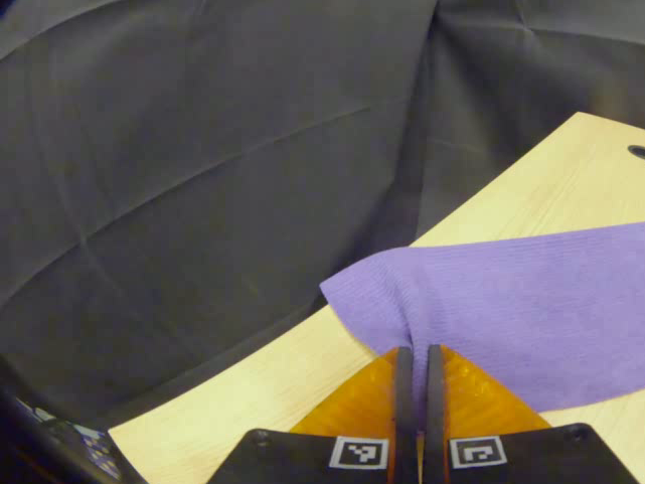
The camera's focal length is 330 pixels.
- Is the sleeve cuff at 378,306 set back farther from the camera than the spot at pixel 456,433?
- Yes.
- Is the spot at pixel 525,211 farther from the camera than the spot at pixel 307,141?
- No.
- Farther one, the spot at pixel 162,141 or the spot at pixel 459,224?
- The spot at pixel 162,141.
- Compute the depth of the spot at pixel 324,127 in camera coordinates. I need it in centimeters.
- ~63.5 cm.
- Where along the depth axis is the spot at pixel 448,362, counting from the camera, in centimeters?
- ~11.4 cm.
